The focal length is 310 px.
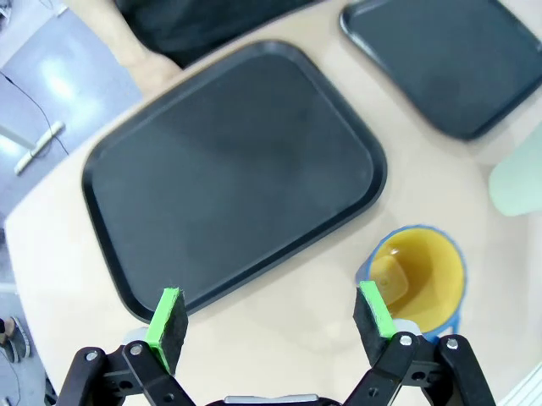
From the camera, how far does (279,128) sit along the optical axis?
0.350m

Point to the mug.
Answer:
[419, 275]

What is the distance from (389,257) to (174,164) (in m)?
0.269

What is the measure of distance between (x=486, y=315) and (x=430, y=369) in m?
0.279

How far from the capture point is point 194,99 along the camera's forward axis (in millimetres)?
377

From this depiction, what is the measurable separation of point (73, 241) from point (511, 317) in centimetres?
57.3

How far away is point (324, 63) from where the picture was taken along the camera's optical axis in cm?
36.9

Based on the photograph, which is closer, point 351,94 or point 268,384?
point 268,384

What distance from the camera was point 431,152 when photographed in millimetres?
325

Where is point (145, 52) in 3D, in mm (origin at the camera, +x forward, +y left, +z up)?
(440, 210, 260)

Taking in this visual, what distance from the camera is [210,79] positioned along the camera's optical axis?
0.381m

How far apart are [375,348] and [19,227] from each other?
0.533 meters

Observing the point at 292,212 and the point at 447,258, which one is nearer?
the point at 447,258

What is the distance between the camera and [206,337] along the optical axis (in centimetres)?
31.2

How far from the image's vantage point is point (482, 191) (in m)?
0.306

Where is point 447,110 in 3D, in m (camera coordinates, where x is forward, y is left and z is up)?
(0.330, -0.223, 0.123)

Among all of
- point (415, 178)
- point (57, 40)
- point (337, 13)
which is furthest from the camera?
point (57, 40)

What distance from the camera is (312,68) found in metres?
0.350
